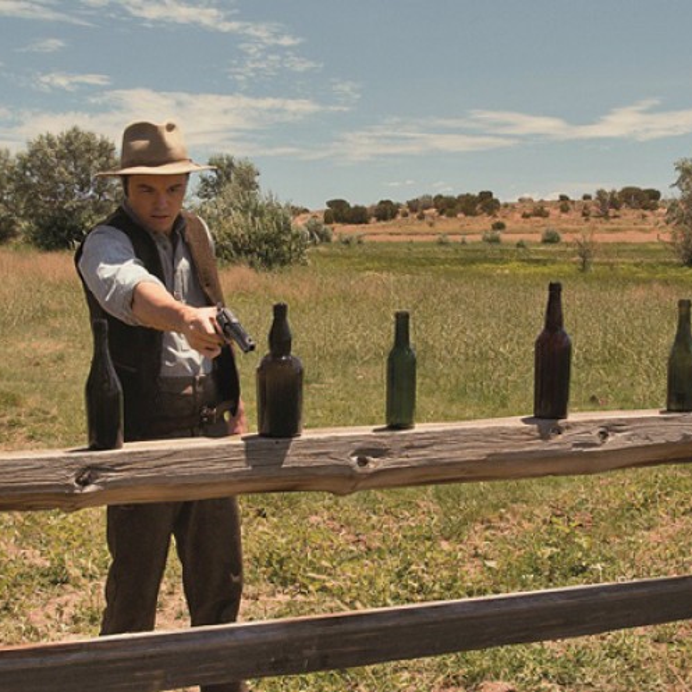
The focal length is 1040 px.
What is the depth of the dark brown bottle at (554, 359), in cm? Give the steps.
Opposite edges: (553, 281), (552, 420)
Actual size ≈ 35.4 cm
Size in pixels = sqrt((553 - 552)^2 + (420 - 281)^2) = 139 px
Distance from the camera = focal length * actual size / size in pixels = 1040 * 35.4 / 139 = 264.9 cm
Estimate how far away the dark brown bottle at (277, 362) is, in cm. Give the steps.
Opposite edges: (280, 302), (280, 439)
Actual size ≈ 32.0 cm
Size in pixels = 439 - 302 = 137 px
Distance from the camera = focal length * actual size / size in pixels = 1040 * 32.0 / 137 = 242.9 cm
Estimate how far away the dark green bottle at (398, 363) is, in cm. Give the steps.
Opposite edges: (402, 310), (399, 430)
Actual size ≈ 29.8 cm
Size in pixels = sqrt((402 - 399)^2 + (430 - 310)^2) = 120 px
Distance from the camera = focal length * actual size / size in pixels = 1040 * 29.8 / 120 = 258.3 cm
